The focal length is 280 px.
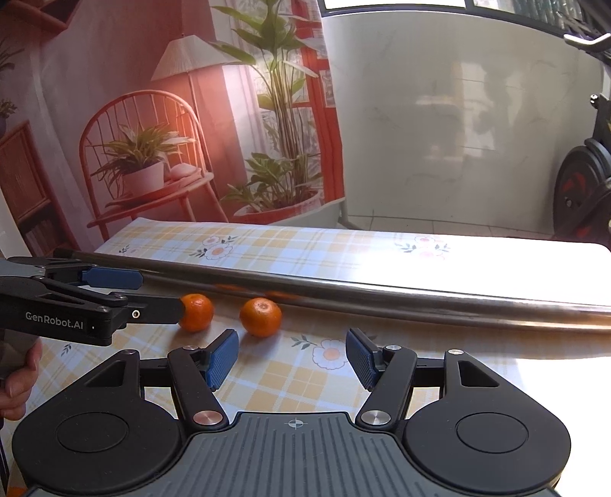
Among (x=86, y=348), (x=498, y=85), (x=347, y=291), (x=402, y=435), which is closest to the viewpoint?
(x=402, y=435)

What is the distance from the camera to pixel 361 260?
0.31 meters

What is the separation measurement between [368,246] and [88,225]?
89.3 centimetres

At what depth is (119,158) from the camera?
2.346 ft

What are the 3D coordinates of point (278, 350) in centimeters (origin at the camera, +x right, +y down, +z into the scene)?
(-1.3, 7.0, 23.0)

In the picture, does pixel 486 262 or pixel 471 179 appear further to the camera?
pixel 471 179

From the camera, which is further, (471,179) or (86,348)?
(471,179)

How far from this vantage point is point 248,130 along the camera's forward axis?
85.2cm

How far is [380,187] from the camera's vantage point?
124.0cm

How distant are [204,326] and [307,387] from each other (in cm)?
11.5

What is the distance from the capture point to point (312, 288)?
0.25 meters

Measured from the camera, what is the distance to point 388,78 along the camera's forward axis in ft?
3.05

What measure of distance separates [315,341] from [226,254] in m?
0.19

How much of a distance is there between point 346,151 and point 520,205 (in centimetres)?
87.5

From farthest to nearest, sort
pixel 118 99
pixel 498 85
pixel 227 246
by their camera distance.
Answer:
pixel 498 85
pixel 118 99
pixel 227 246

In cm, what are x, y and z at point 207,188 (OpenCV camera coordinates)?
(-28.6, -26.2, 89.6)

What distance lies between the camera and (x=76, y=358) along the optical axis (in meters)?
0.25

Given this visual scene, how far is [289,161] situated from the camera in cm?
96.5

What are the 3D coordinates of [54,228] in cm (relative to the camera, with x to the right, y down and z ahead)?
(-80.3, -12.8, 69.6)

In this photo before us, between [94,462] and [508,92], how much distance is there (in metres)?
1.38

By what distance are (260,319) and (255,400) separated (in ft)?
0.22

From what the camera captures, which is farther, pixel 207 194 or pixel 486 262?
pixel 207 194

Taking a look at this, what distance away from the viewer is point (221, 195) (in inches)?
36.67
